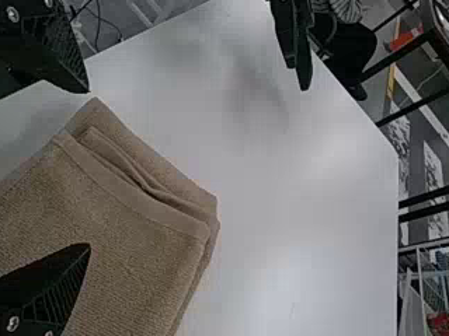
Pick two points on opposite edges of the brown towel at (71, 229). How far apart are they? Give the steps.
Actual size ≈ 19.2 cm
Edge pixels: (9, 177), (178, 318)
Size in pixels = √((178 − 9)² + (318 − 177)²) = 220 px
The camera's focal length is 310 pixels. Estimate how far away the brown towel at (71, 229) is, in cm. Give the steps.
Depth = focal length × actual size / size in pixels = 310 × 19.2 / 220 = 27.1 cm
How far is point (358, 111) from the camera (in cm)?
77.6
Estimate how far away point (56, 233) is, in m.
0.247
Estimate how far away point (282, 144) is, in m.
0.509
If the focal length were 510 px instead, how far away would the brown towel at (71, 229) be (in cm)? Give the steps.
Depth = focal length × actual size / size in pixels = 510 × 19.2 / 220 = 44.5 cm
